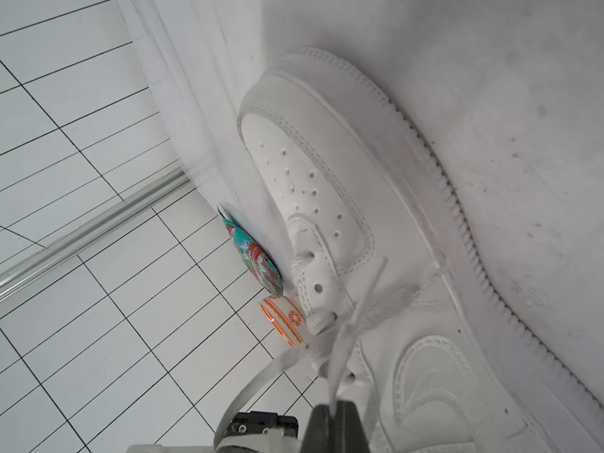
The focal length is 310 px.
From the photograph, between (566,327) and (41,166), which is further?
(41,166)

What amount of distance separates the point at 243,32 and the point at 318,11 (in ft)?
0.249

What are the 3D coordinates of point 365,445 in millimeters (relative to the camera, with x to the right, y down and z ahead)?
(16, 50, 71)

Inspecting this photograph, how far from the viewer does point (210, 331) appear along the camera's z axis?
2.237ft

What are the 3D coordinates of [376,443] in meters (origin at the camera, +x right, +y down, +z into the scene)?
(0.031, 0.085, 0.121)

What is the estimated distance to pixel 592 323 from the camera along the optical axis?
0.114 m

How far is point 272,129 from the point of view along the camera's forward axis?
0.451 ft

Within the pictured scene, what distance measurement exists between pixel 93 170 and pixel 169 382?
403mm

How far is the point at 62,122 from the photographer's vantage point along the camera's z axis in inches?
18.97

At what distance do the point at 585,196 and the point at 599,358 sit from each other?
8.0 centimetres

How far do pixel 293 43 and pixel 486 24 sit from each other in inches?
4.12

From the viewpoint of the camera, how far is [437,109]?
12.0cm

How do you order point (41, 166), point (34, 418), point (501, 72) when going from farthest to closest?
point (34, 418), point (41, 166), point (501, 72)

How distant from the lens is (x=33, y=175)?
1.701 feet

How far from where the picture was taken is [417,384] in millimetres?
125

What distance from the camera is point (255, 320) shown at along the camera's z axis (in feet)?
2.299

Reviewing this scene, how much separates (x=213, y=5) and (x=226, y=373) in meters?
0.623

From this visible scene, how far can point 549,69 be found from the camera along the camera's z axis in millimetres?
83

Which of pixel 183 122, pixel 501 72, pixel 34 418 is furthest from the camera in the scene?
pixel 34 418

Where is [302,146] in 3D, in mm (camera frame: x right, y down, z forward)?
(1, -30, 130)

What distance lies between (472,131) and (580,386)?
13.5 centimetres

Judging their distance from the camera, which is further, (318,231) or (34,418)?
(34,418)

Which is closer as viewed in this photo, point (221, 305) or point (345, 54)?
point (345, 54)
